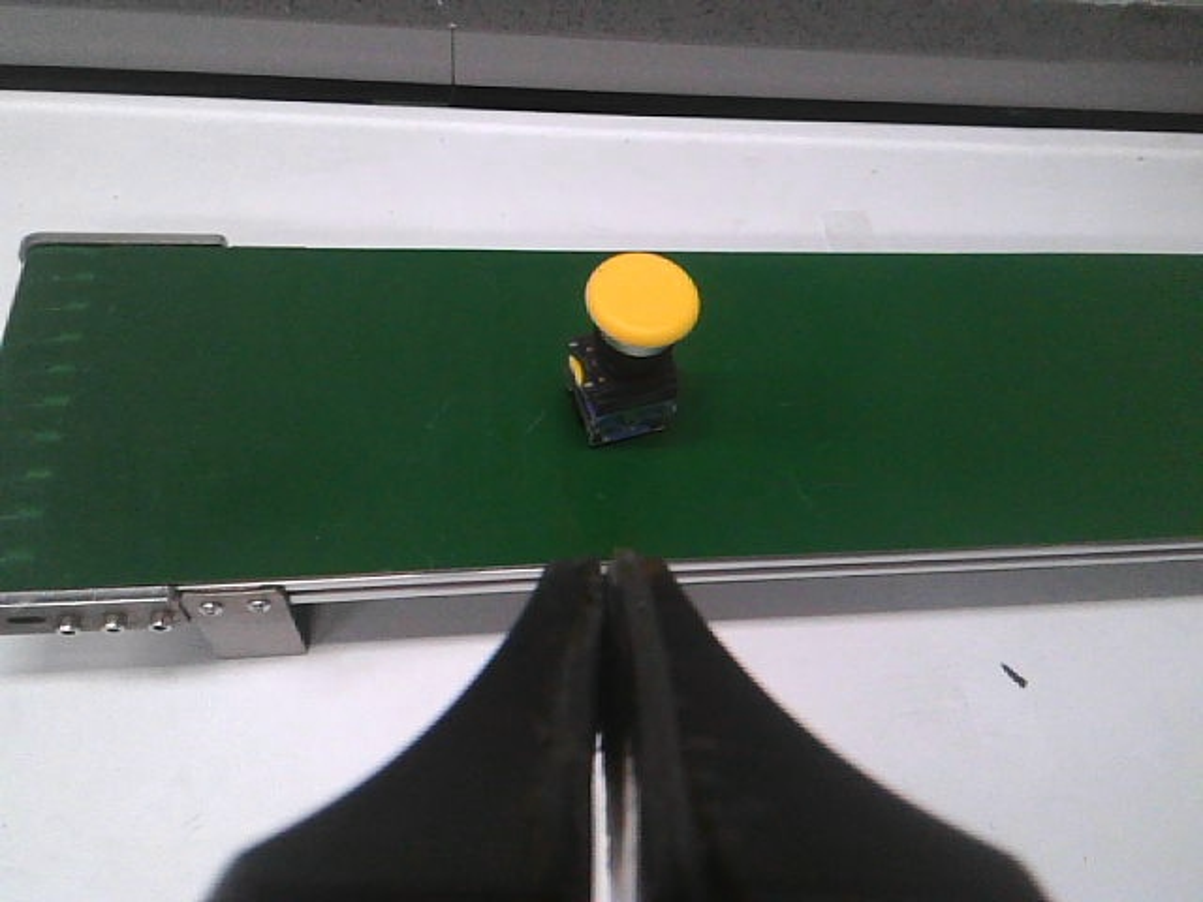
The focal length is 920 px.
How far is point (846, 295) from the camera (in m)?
0.414
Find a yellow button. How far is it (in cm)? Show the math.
Position in the image: (641, 299)
Edges: (587, 299), (698, 299)
Span in the image = 698 - 587 = 111 px
Real span ≈ 3.7 cm
Distance from the camera = focal length × real span / span in the image = 920 × 3.7 / 111 = 30.7 cm
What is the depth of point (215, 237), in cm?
38.2
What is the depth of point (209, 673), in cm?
36.0
